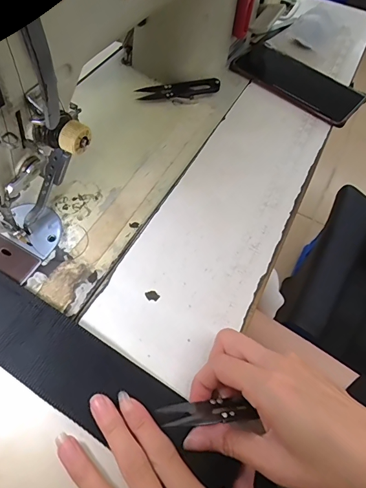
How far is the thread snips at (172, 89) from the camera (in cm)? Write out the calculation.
Opposite edges: (138, 97), (220, 86)
Real size: about 10.0 cm
Size in pixels = sqrt((220 - 138)^2 + (97 - 86)^2) = 83 px
Focal length: about 370 px
Distance = focal length * real size / size in pixels = 370 * 10.0 / 83 = 44.6 cm
